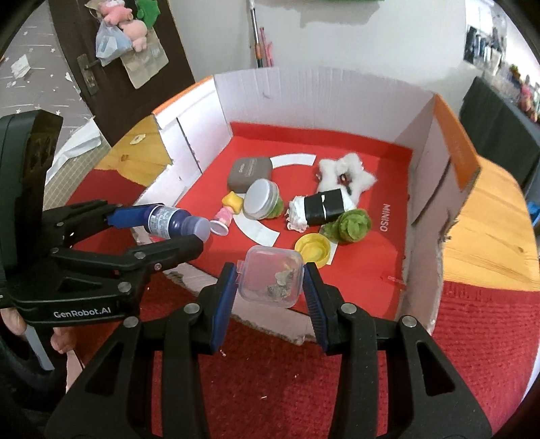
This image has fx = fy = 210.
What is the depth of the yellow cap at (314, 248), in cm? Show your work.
True size ≈ 3.1 cm
Opposite edges: (295, 242), (330, 254)
Size in the image = √((330 − 295)² + (254 − 242)²) = 37 px
Depth = focal length × true size / size in the image = 210 × 3.1 / 37 = 17.6 cm
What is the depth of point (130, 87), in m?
0.854
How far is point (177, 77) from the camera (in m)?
1.142
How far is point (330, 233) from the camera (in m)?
0.173
